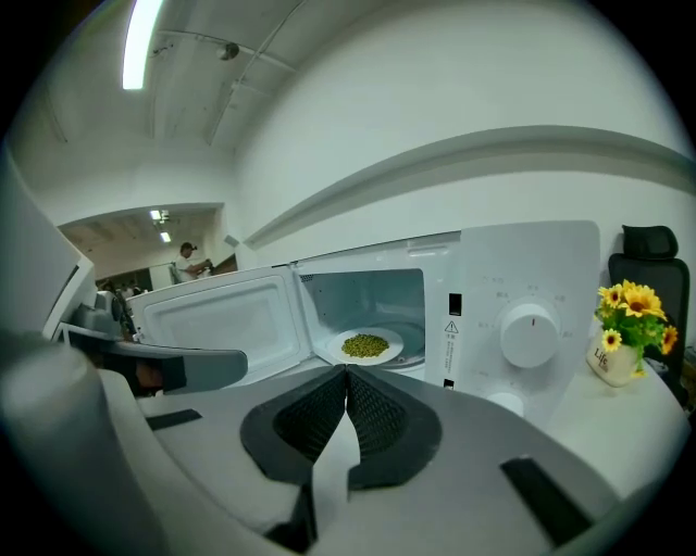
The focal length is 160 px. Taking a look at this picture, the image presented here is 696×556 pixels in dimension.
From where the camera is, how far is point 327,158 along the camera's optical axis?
95.4cm

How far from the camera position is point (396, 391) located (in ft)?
0.233

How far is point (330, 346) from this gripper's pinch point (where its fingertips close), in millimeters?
276

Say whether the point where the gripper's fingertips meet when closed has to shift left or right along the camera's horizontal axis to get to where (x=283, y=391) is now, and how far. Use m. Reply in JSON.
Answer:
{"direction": "left", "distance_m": 0.025}

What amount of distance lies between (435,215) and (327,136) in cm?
89.3

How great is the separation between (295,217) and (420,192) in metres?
1.161

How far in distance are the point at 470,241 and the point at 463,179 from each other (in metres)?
0.888

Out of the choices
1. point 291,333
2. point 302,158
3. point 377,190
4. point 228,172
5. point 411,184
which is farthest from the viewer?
point 228,172

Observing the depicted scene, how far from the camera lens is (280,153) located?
125.4cm

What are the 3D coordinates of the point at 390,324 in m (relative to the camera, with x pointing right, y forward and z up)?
(0.119, 0.438, -0.118)

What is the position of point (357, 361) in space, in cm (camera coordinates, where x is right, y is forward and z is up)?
(1.8, 29.4, -15.1)

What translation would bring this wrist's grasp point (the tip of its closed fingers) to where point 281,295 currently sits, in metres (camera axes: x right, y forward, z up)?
(-0.141, 0.243, 0.021)

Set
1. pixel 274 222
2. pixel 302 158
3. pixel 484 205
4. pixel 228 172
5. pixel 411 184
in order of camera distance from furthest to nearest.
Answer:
pixel 228 172 → pixel 274 222 → pixel 302 158 → pixel 411 184 → pixel 484 205

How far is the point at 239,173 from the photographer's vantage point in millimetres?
1886

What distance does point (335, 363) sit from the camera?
0.335 metres

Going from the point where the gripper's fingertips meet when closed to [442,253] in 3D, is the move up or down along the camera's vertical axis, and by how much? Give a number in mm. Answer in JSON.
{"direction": "up", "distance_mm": 79}

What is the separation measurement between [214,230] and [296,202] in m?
3.436

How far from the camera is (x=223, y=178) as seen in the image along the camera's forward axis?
189.9cm

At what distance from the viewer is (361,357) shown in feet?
0.983

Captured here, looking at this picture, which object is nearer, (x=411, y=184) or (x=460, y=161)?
(x=460, y=161)

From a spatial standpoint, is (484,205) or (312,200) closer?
(484,205)

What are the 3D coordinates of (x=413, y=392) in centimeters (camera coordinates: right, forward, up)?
(3.2, 6.9, -5.5)

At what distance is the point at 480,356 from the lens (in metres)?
0.101

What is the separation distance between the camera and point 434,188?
0.751 m

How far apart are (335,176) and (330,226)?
39.7 centimetres

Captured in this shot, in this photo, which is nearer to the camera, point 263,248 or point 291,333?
point 291,333

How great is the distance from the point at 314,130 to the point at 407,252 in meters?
1.385
